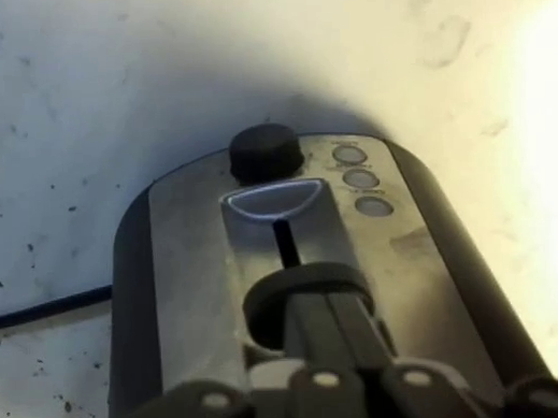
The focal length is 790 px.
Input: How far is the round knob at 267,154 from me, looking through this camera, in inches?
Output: approximately 12.0 inches
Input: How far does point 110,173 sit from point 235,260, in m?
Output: approximately 0.106 metres
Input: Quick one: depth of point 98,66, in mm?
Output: approximately 329 millimetres
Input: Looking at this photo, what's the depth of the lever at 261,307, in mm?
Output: approximately 221 millimetres
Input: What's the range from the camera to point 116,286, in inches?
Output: approximately 11.9 inches
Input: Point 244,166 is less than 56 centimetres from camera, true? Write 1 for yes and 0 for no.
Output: 1
